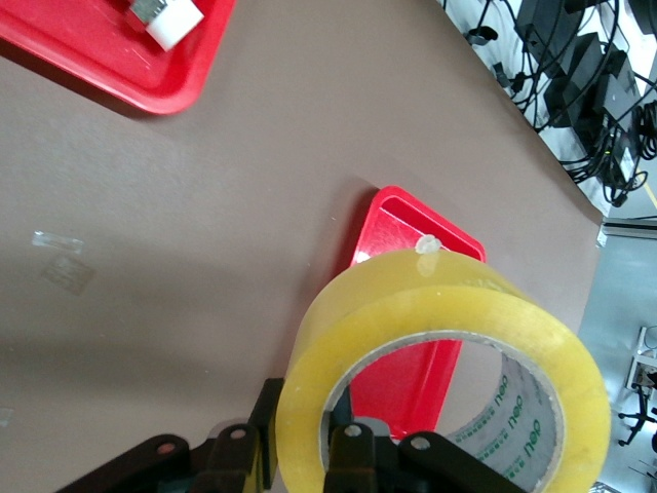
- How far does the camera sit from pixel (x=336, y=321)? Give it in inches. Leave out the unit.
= 4.9
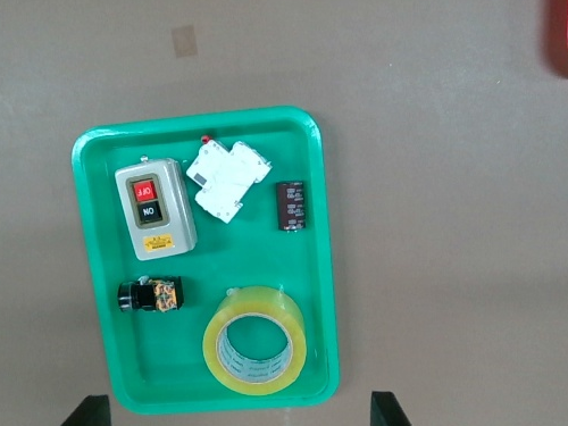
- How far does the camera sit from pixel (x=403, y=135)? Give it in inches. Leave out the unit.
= 18.6
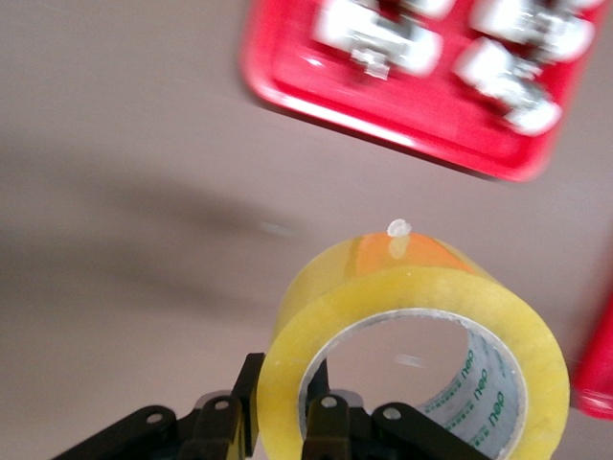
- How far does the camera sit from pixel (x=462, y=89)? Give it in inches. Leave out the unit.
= 15.6
